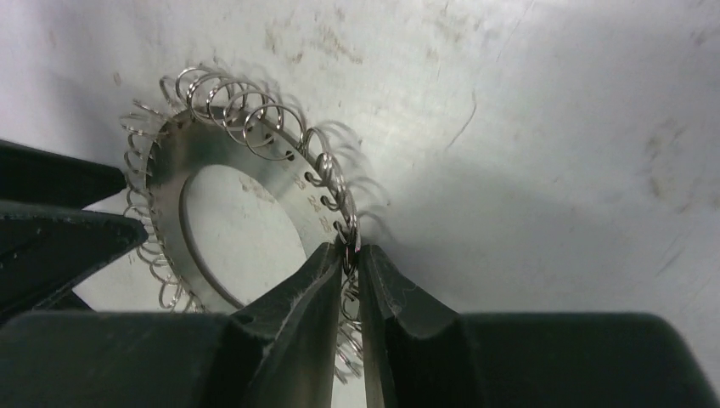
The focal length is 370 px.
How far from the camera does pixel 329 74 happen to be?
131 millimetres

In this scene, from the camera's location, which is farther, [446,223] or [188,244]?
[188,244]

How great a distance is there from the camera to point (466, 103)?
0.367ft

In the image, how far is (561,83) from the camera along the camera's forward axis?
9.8 centimetres

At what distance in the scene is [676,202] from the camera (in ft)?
0.312

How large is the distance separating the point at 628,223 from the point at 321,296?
0.088 meters

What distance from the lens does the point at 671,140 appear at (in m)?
0.091

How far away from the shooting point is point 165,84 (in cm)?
17.6

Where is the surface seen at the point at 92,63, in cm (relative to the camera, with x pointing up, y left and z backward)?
(7.6, 14.4, -19.9)

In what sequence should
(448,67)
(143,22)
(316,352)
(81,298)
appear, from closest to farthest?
(316,352)
(448,67)
(143,22)
(81,298)

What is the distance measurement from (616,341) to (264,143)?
0.143m

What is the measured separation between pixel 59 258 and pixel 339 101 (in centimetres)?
13.1

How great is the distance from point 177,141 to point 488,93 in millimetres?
149

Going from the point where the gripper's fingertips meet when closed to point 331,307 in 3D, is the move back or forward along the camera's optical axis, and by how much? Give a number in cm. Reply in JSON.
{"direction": "back", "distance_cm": 2.7}

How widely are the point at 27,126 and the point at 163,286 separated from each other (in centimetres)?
15.8

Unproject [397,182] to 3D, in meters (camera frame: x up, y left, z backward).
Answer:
(0.008, -0.015, -0.133)

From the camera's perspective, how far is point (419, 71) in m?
0.115

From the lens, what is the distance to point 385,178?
0.444ft

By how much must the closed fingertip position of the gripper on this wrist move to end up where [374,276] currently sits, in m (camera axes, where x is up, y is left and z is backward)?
(-0.002, -0.008, 0.045)

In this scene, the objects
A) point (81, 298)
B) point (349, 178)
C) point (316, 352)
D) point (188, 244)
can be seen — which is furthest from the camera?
point (81, 298)

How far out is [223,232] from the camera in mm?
196

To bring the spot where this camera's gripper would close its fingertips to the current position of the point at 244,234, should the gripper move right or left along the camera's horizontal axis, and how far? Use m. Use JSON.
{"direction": "left", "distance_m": 0.055}

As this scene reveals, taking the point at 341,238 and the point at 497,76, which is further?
the point at 341,238

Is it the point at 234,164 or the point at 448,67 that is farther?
the point at 234,164

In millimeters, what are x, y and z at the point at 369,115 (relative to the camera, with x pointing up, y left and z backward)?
(31, -4, -129)

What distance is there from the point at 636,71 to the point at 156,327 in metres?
0.113

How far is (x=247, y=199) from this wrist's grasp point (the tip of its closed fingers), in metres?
0.060
